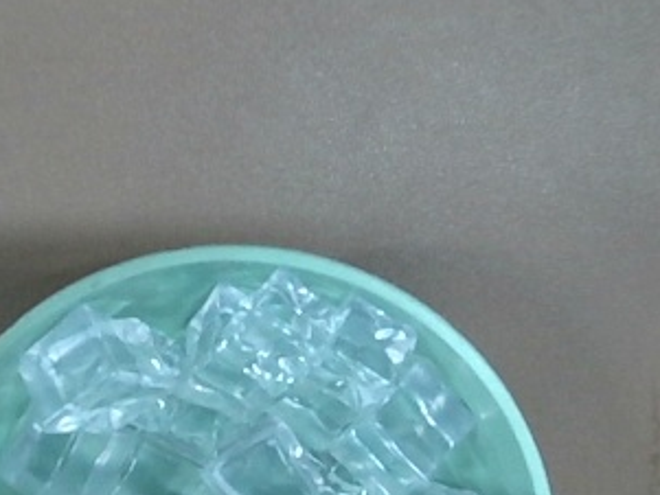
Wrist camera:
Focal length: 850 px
Estimate the distance between the camera and pixel [51, 220].
(1) 131 mm
(2) 218 mm
(3) 47 mm
(4) 79 mm

(2)

What's the length of the vector from pixel [200, 213] to pixel [51, 220]?
(1) 279 mm
(2) 75 mm
(3) 39 mm
(4) 145 mm

(3)

Measure the straight-line distance from pixel [112, 1] to pixel [573, 145].
(1) 72 mm
(2) 216 mm
(3) 125 mm

(3)

Please tell me whether pixel [207, 277] or pixel [200, 213] is farther from the camera.
(1) pixel [200, 213]
(2) pixel [207, 277]

(1)

What's the depth of pixel [88, 88] in this frame?
(1) 376 mm
(2) 215 mm

(2)

